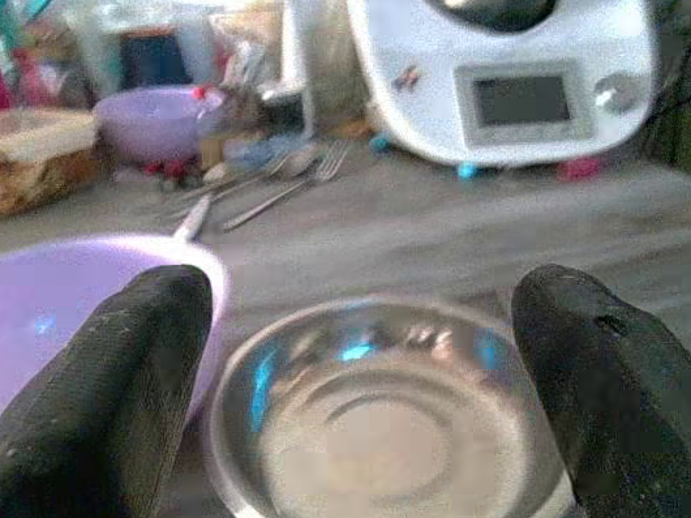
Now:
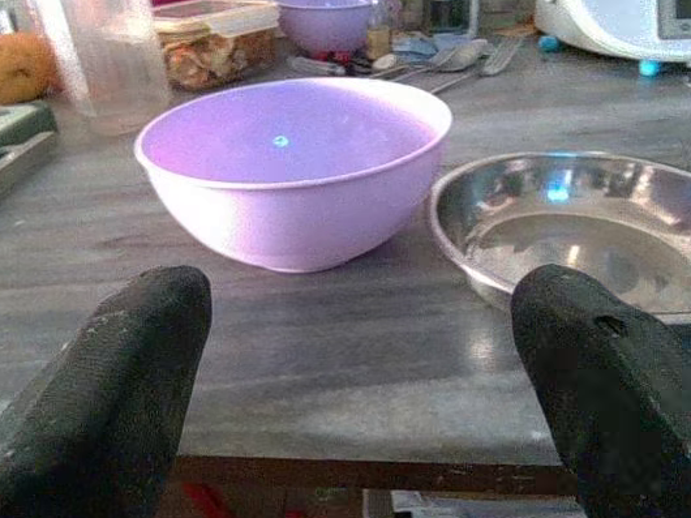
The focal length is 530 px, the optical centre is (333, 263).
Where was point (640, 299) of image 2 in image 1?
[442, 485]
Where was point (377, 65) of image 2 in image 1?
[208, 177]
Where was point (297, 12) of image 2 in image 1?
[120, 125]
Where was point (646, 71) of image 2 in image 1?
[463, 173]
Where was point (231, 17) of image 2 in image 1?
[39, 138]
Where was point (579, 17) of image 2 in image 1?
[397, 125]
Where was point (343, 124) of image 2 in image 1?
hidden
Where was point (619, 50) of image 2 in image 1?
[436, 157]
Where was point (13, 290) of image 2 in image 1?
out of view
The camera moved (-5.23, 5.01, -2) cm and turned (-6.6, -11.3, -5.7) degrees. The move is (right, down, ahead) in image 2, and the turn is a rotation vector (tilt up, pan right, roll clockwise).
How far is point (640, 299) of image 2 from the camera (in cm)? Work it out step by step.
In image 1: (442, 485)
Lens distortion: small
With the camera's turn undone = (442, 485) rotated by (6.6, 11.3, 5.7) degrees = (529, 441)
Parallax in y = 441 - 299 = 142 px
Pixels from centre = 441 - 263 = 178 px
Depth = (focal length × move down - pixels from centre × move ahead) / parallax = (530 × 5.01 - 178 × (-2)) / 142 = (2655.3 - (-356)) / 142 = 3011.3 / 142 = 21.2 cm
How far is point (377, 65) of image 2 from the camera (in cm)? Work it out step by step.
In image 1: (208, 177)
Lens distortion: small
With the camera's turn undone = (208, 177) rotated by (6.6, 11.3, 5.7) degrees = (325, 109)
Parallax in x = 325 - 377 = -52 px
Pixels from centre = 325 - 333 = -8 px
Depth = (focal length × move right - pixels from centre × move ahead) / parallax = (530 × (-5.23) - (-8) × (-2)) / (-52) = (-2771.9 - 16) / (-52) = -2787.9 / (-52) = 53.6 cm
